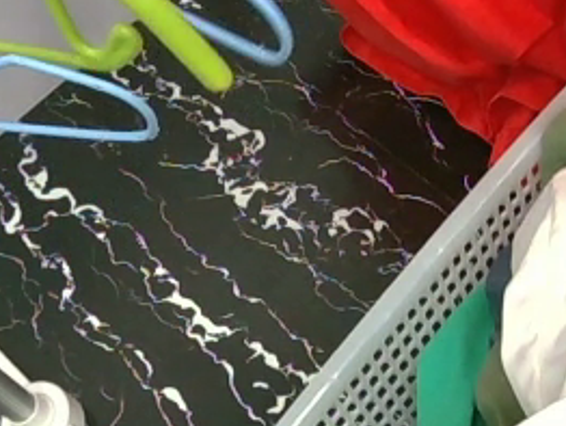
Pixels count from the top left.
please estimate depth for the point at (37,383)
Roughly is fine. Reply in plain English.
=> The point at (37,383) lies at roughly 593 millimeters from the camera.
Which one is farther, camera-wise: the point at (463,132) or the point at (476,14)? Reply in plain English.
=> Ranking the point at (463,132) and the point at (476,14) by depth, the farther comes out as the point at (463,132).
If I drew a straight line from the point at (396,16) to the point at (22,327), how long would it be? Roughly is fine. Reply in plain English.
=> Between the point at (396,16) and the point at (22,327), the distance is 369 millimeters.
Need depth of the point at (396,16) from the camera. Roughly is fine. Reply in plain English.
=> The z-distance from the camera to the point at (396,16) is 623 millimeters.
Guess how far the point at (22,327) is from the lens. Roughly is fine. Reply in plain English.
=> From the look of it, the point at (22,327) is 664 millimeters from the camera.
Find the real distance, not the image one, between the point at (463,132) and the point at (476,14). Roughly is fine. Reply in plain English.
=> The distance of the point at (463,132) from the point at (476,14) is about 112 millimeters.
How far does the camera sit from the point at (76,325)? Roughly is fine. Reply in plain English.
=> The image puts the point at (76,325) at a depth of 652 millimeters.
